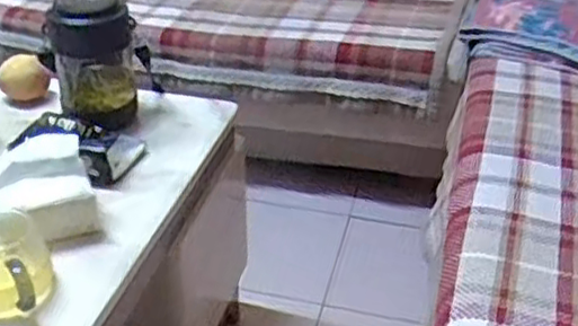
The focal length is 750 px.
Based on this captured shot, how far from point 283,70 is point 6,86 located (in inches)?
23.67

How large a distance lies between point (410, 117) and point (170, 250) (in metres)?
0.746

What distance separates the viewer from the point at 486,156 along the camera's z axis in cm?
121.9

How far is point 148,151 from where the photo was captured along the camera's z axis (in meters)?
1.058

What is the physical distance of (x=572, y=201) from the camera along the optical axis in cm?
113.0

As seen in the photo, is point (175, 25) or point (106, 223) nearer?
point (106, 223)

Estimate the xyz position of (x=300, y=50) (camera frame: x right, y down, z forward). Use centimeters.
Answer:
(2.3, -23.1, 154.2)

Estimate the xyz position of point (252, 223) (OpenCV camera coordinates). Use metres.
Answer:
(-0.085, 0.144, 1.769)

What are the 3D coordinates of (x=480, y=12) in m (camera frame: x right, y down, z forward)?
(0.449, -0.351, 1.772)

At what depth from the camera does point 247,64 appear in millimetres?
1597

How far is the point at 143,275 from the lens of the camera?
1017 mm

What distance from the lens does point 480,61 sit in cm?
157.8

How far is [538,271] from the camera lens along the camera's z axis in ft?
3.180

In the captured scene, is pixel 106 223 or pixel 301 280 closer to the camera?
pixel 106 223

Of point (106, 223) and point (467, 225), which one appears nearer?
point (106, 223)

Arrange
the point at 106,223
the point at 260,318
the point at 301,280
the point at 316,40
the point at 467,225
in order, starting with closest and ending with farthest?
the point at 106,223 < the point at 467,225 < the point at 260,318 < the point at 316,40 < the point at 301,280

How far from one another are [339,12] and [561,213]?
0.829 metres

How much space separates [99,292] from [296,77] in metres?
0.848

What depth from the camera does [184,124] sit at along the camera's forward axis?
113.3 centimetres

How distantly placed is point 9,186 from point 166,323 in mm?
344

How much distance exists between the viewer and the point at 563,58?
155.8 centimetres

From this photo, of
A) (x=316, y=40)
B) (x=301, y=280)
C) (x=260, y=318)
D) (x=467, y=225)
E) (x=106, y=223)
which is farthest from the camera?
(x=301, y=280)

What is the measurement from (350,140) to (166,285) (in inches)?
28.66
